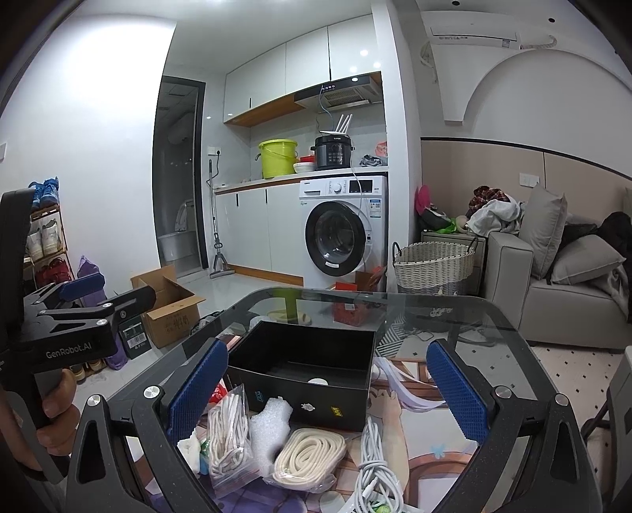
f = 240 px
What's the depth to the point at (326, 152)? 1.5m
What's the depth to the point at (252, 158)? 2.5m
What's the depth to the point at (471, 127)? 1.4m
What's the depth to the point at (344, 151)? 1.5m
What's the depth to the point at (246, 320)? 0.6m
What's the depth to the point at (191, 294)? 1.2m
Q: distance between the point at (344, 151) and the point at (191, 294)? 1.3m
